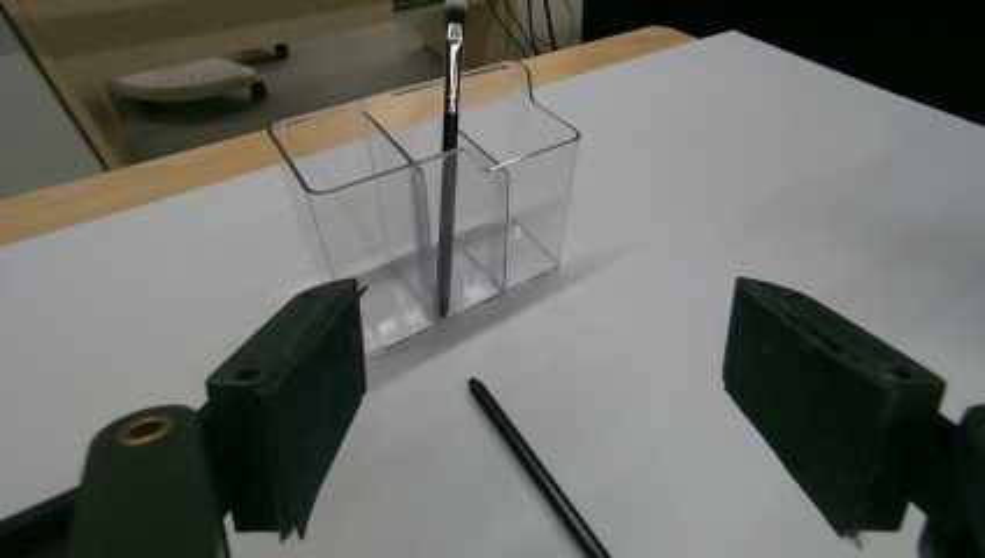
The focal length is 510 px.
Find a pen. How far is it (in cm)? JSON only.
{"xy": [535, 470], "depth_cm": 20.7}
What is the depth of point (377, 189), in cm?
19.0
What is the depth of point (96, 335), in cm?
25.9
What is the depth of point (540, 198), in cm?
24.7
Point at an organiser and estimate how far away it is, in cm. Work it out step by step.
Pixel: (361, 147)
Opposite edges: (406, 90), (495, 297)
Size in pixels = √((495 - 406)² + (297 - 90)²) = 225 px
True size ≈ 11.4 cm
Depth = focal length × true size / size in pixels = 510 × 11.4 / 225 = 25.8 cm
